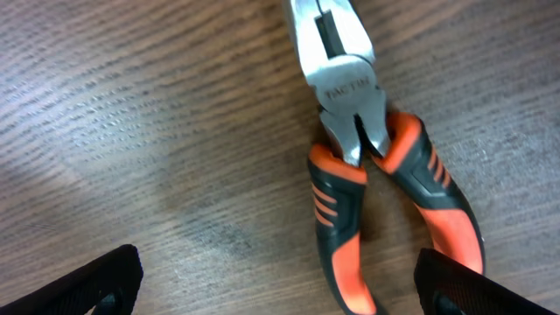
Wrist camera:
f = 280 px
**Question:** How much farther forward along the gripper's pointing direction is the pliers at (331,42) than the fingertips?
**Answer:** 0.007 metres

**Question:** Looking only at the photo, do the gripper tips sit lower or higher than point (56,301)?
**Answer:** higher

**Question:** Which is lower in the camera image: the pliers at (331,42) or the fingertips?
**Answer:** the fingertips

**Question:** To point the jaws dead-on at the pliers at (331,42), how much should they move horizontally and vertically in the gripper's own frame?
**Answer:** right 0.014 metres and up 0.068 metres

